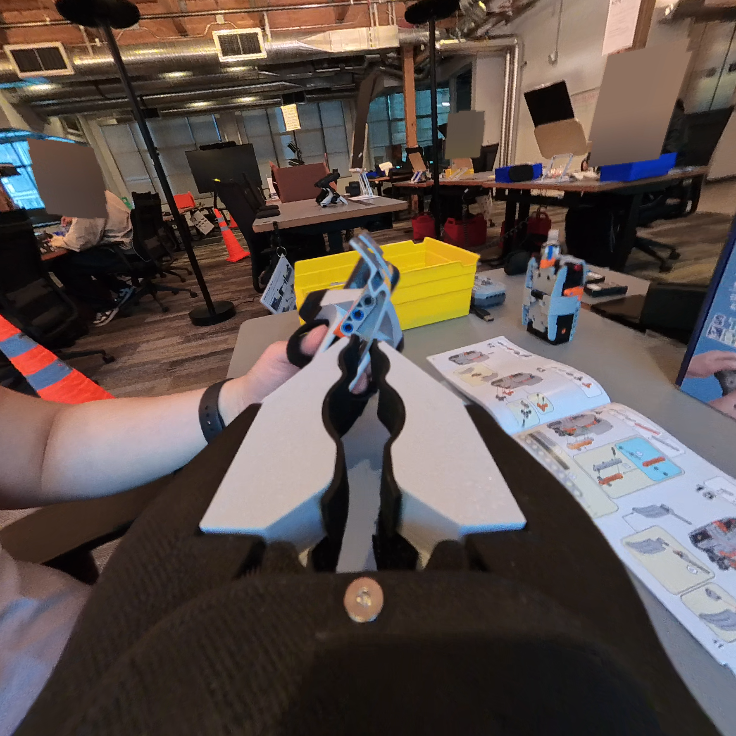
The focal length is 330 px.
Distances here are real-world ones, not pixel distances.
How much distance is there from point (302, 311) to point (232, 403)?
0.340 feet

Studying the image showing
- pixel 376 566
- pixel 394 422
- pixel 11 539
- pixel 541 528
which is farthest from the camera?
pixel 11 539

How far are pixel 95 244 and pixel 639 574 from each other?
381.4cm

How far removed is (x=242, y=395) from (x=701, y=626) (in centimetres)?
33.3

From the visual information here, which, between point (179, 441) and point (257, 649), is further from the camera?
point (179, 441)

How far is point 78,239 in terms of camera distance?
2710 mm

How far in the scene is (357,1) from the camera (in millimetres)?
4859

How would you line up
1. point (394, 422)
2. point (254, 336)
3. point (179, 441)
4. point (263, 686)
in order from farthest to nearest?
1. point (254, 336)
2. point (179, 441)
3. point (394, 422)
4. point (263, 686)

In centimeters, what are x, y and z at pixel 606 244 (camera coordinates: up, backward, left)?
(82.6, -223.5, -160.6)

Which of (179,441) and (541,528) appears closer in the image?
(541,528)

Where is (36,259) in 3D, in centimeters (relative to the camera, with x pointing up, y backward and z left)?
(63.8, -197.1, 195.7)

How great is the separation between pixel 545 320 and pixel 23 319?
251.7 centimetres

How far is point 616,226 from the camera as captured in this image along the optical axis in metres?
2.176

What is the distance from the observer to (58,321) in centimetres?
202.4

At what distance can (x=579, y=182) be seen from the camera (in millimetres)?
1986

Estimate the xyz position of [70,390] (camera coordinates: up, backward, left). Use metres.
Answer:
(-0.080, -1.174, 1.046)

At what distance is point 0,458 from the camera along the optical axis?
0.296 metres

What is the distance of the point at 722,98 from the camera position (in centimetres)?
488.1

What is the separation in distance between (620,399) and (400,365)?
35.1cm

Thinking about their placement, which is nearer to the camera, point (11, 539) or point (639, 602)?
point (639, 602)

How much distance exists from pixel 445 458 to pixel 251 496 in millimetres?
44

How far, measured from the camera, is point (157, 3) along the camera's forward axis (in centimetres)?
464.4

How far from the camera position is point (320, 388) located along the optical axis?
101 millimetres
